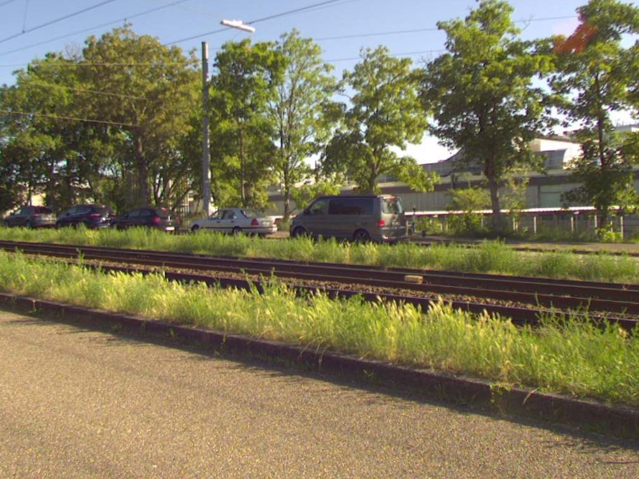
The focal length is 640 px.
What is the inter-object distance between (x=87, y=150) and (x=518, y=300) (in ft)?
148

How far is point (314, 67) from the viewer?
40.5m

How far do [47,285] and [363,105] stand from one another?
90.6ft

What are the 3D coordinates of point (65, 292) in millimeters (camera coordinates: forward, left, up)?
(8486, 3454, -703)

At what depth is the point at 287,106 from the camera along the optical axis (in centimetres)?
3919

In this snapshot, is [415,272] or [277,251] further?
[277,251]

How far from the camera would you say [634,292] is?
10.5m

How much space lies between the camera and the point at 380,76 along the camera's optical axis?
34.5 metres

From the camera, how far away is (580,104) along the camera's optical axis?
27441mm

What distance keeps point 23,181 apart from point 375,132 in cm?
3379

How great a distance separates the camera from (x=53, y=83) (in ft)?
155

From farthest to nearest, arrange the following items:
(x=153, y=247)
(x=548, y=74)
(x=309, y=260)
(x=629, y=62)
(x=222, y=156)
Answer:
(x=222, y=156) > (x=548, y=74) > (x=629, y=62) > (x=153, y=247) > (x=309, y=260)

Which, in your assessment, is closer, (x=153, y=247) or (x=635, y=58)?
(x=153, y=247)

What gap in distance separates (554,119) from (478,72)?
3.57 metres

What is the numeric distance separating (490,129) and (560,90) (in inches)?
155

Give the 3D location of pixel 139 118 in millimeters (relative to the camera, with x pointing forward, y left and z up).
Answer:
(40471, 11785, 7719)

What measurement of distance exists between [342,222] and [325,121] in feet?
47.5

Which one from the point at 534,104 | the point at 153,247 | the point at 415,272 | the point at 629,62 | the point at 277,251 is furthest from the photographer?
the point at 629,62

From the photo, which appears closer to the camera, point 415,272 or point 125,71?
point 415,272

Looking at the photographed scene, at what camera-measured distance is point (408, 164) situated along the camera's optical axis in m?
34.8

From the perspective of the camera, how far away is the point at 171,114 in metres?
40.7

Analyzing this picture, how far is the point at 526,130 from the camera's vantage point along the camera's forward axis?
25.0m

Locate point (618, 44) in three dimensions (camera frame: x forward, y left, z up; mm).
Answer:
(27230, -12559, 8022)
